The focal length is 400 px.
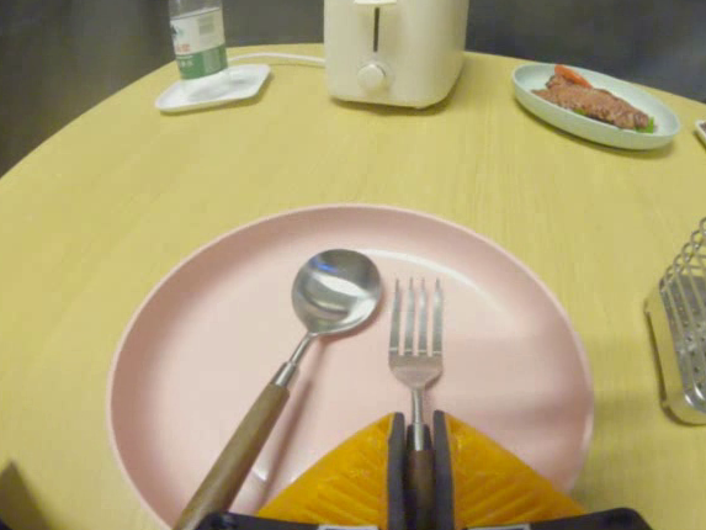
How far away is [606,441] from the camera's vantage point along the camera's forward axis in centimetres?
15.1

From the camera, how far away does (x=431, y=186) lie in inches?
11.61

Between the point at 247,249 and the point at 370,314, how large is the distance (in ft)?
0.269

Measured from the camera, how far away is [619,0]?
0.411 m

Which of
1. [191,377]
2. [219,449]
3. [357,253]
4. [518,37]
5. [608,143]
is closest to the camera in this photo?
[219,449]

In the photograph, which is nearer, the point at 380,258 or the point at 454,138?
the point at 380,258

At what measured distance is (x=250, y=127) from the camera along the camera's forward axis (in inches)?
15.26

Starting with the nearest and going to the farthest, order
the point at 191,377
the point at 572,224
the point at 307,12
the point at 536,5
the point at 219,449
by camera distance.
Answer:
the point at 219,449 → the point at 191,377 → the point at 572,224 → the point at 536,5 → the point at 307,12

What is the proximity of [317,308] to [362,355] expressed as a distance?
0.037 meters

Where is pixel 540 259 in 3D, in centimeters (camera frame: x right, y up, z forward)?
(11.8, 0.4, 23.6)

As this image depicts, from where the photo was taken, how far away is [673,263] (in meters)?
0.167

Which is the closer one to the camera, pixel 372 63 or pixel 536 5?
pixel 372 63

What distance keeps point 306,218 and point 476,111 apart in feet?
0.865

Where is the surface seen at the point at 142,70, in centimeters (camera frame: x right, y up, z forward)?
(-53.0, 51.4, 76.1)

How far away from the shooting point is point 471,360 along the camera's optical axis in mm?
189

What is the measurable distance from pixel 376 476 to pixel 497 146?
1.071ft

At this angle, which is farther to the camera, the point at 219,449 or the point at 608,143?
the point at 608,143

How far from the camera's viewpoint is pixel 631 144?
0.300 meters

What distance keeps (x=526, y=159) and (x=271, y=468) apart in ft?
1.057

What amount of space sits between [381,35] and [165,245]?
0.278m

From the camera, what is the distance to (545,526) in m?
0.058

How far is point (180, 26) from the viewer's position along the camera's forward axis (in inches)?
14.29

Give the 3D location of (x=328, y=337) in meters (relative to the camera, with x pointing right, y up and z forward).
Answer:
(-0.014, -0.043, 0.208)
